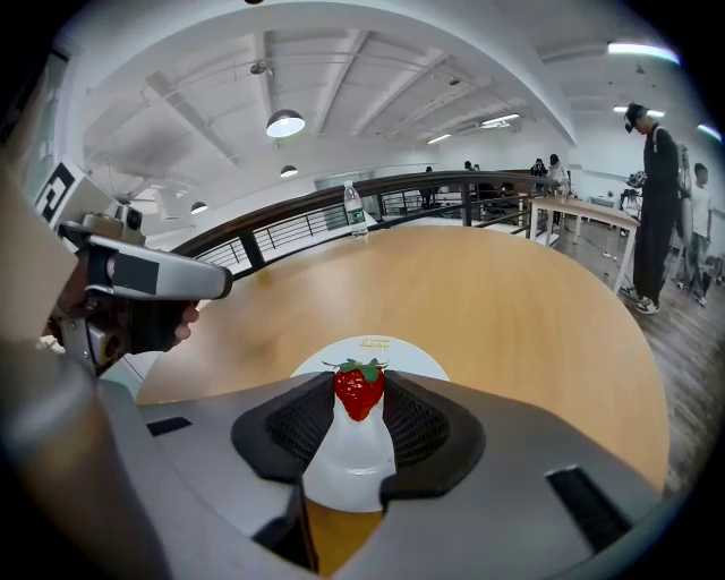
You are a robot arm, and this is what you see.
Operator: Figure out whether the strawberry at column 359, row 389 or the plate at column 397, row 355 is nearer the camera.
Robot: the strawberry
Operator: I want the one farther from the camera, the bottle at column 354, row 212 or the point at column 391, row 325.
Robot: the bottle at column 354, row 212
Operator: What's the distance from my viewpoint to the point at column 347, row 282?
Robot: 0.362 meters
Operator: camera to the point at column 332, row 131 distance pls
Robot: 4.197 meters
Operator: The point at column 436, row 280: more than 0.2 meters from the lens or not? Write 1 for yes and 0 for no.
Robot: 1
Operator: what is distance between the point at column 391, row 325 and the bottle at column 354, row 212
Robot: 0.535 meters
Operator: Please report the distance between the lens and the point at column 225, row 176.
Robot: 3.993 meters
